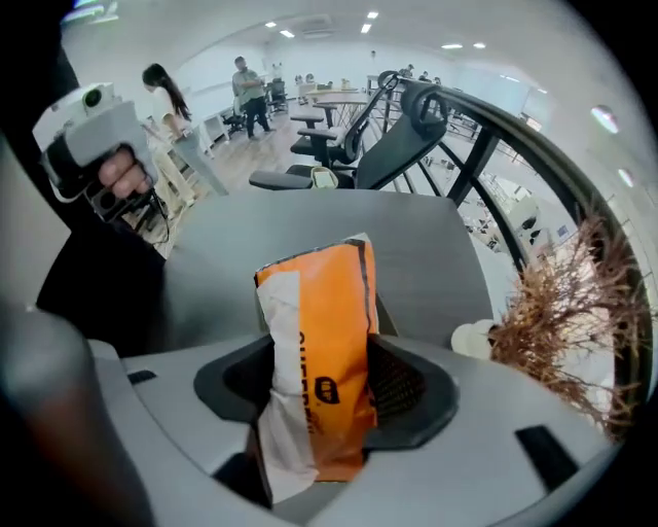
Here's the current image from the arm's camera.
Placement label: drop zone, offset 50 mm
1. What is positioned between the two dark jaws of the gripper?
An orange and white packet
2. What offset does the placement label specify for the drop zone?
The placement label specifies an offset of 50 mm.
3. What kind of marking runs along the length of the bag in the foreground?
Dark printed lettering
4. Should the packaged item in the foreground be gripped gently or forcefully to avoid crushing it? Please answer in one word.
Gently
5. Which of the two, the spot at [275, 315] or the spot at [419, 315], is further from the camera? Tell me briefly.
Probably the spot at [419, 315].
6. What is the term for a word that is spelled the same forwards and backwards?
A palindrome
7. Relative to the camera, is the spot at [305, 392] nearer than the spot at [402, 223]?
Yes.
